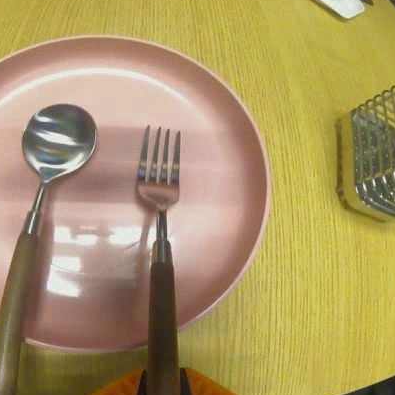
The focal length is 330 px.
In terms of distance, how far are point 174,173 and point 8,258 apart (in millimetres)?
100

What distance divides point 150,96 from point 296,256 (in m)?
0.14

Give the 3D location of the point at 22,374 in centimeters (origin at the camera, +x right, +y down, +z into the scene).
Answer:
(-9.2, 10.4, 13.0)

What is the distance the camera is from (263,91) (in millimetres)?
232

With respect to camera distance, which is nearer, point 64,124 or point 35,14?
point 64,124

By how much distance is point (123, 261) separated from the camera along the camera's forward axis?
0.16m

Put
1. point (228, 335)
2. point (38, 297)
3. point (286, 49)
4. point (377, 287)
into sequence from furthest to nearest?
point (286, 49)
point (377, 287)
point (228, 335)
point (38, 297)

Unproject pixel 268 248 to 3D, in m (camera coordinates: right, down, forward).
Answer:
(0.043, 0.034, 0.194)

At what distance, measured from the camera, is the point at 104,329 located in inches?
5.59

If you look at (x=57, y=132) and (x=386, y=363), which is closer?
(x=57, y=132)

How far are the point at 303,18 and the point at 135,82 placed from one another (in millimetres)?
242

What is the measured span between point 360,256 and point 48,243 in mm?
207

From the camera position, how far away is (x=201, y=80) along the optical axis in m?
0.18

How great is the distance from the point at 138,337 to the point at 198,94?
0.519ft

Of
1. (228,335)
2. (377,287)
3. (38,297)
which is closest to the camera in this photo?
(38,297)

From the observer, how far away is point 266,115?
0.738 feet

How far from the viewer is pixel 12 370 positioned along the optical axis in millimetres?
99

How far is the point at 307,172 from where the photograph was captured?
0.22 m

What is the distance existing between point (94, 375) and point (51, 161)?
0.13 meters

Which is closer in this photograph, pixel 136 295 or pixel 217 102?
pixel 136 295

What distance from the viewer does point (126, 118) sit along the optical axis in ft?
0.59

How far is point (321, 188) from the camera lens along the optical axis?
22.2 centimetres

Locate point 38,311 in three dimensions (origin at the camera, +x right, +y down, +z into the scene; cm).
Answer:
(-7.7, 6.1, 13.6)
